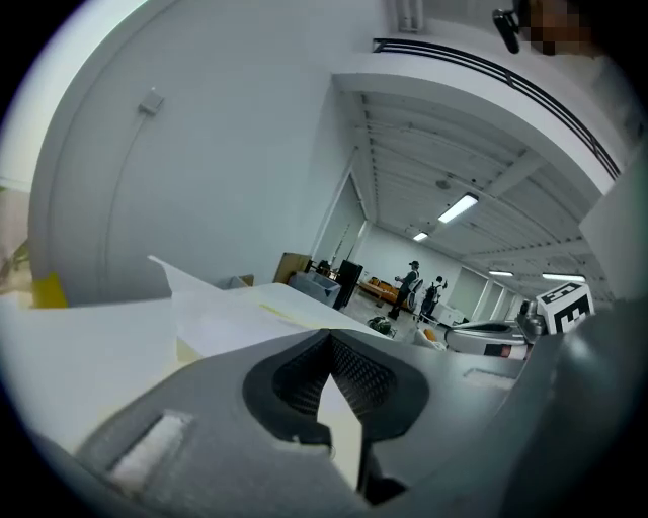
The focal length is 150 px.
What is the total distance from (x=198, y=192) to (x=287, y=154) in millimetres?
686

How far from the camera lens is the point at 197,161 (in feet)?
1.745

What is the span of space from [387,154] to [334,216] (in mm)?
1370

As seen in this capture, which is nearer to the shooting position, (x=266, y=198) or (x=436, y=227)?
(x=266, y=198)

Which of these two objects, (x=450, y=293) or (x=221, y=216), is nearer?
(x=221, y=216)

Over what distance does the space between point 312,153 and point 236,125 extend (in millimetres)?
770

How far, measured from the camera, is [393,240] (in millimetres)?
4592

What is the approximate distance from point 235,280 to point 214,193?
614mm

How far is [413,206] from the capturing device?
3287mm

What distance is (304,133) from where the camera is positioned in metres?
1.026

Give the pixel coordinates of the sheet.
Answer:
[229,317]

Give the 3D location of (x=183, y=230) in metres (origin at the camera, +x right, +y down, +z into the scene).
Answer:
(-0.723, -0.137, 0.611)

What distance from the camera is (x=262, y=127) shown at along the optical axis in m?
0.728

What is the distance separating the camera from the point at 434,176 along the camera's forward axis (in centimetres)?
193.6

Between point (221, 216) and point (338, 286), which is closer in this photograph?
point (221, 216)

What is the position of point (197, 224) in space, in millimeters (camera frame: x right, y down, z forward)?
(-683, -177, 672)

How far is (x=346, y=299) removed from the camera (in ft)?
11.245

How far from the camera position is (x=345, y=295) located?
3.272 m
